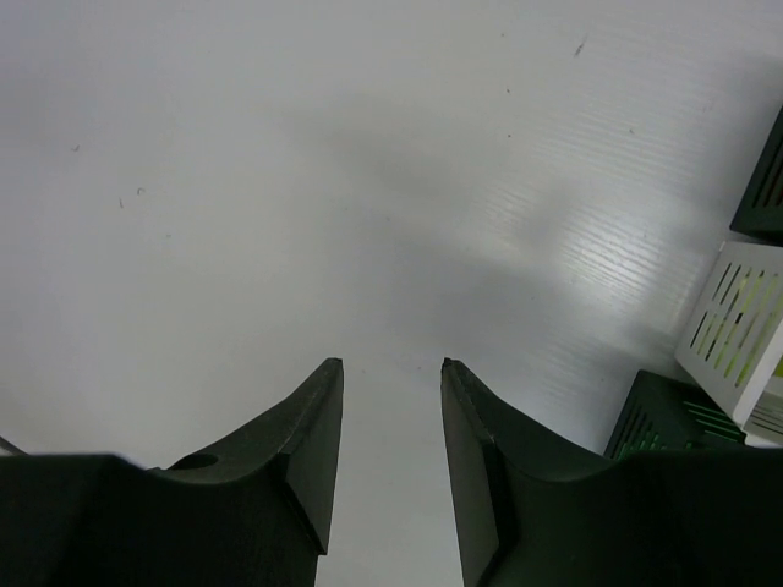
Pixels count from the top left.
- Identify whether the black slatted bin @ (667, 415) is left or right of the gripper in the image.
- right
- In the direction the gripper is pointing, how far off is the black slatted bin @ (667, 415)? Use millimetres. Roughly is fine.
- 27 mm
